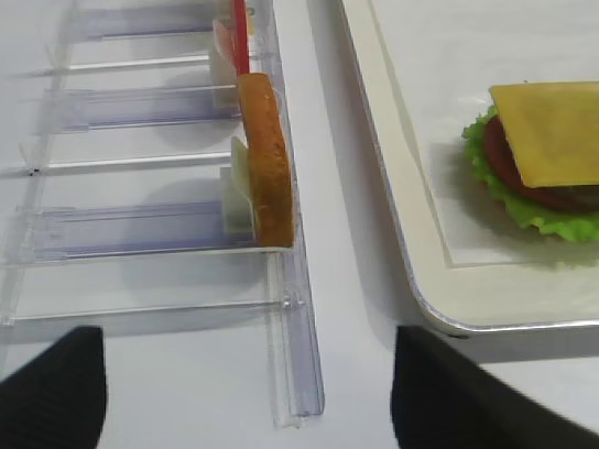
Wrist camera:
TCP approach distance the cheese:
8.6 in.
lateral gap from the jaws to the cheese:
7.0 in to the right.
the tray near <538, 291> axial distance ahead of gripper:
6.7 in.
the tray near <538, 291> sideways distance from gripper:
6.5 in to the right.
